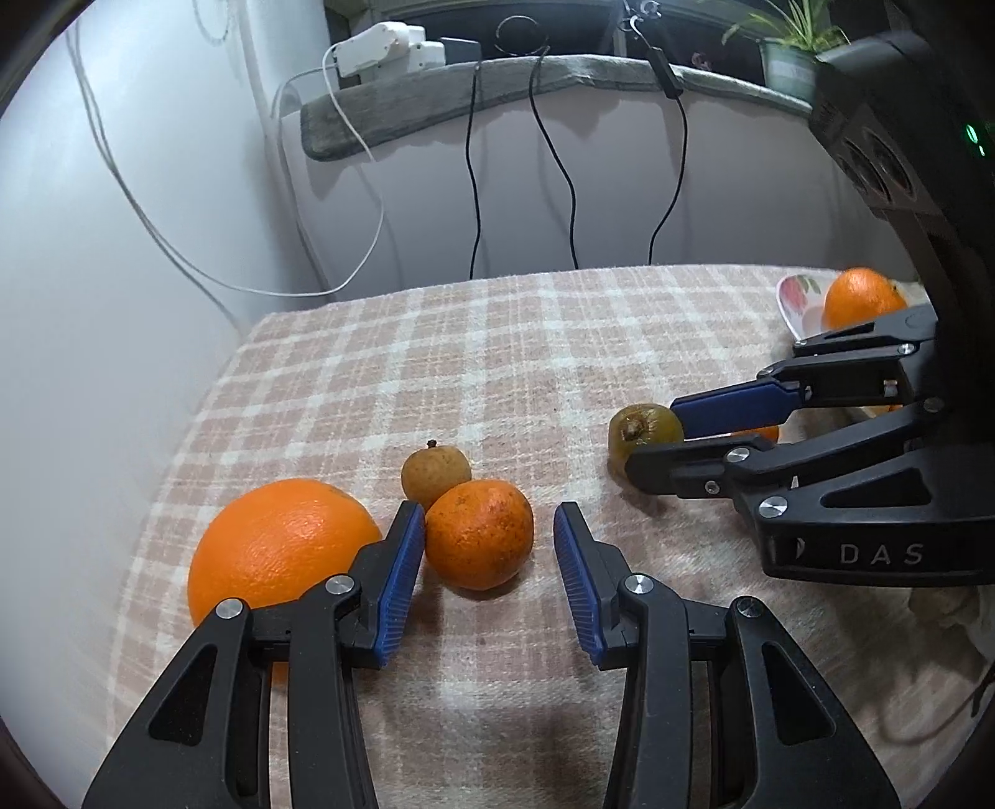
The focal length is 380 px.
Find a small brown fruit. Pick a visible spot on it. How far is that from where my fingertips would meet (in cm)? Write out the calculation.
Where the fingertips would meet: pixel (489, 513), depth ≈ 13.1 cm
Small brown fruit: pixel (433, 475), depth ≈ 14.1 cm
Forward = object depth - fingertip depth = 14.1 - 13.1 = 1.0 cm
Right of the fingertips ≈ -2.1 cm
Down from the fingertips ≈ -1.2 cm
Distance = √(forward² + right² + down²) = √(1.0² + (-2.1)² + (-1.2)²) = 2.6 cm
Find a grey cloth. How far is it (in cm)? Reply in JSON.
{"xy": [415, 102], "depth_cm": 30.1}
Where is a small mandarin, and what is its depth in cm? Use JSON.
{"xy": [477, 533], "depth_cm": 11.1}
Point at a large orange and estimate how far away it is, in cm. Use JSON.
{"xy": [282, 549], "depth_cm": 8.9}
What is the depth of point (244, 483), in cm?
17.3
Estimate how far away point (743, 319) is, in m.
0.216
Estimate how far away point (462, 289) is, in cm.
27.5
